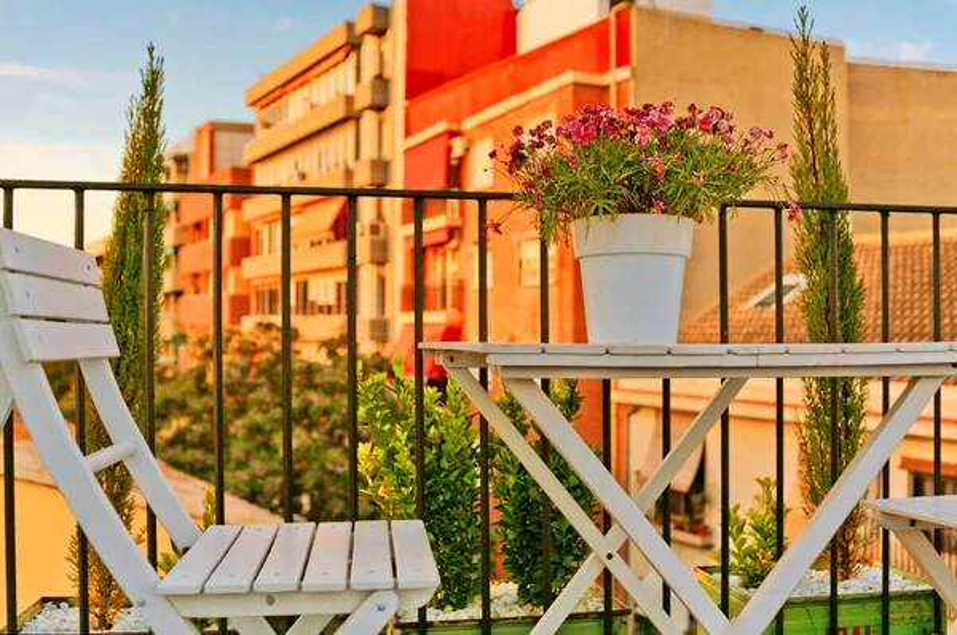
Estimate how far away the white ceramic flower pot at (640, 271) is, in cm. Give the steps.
Endpoints: (633, 213), (633, 343)
Real span ≈ 21.9 cm
Apparent span = 343 - 213 = 130 px
Focal length ≈ 1090 px
Depth = focal length * real span / apparent span = 1090 * 21.9 / 130 = 183.6 cm
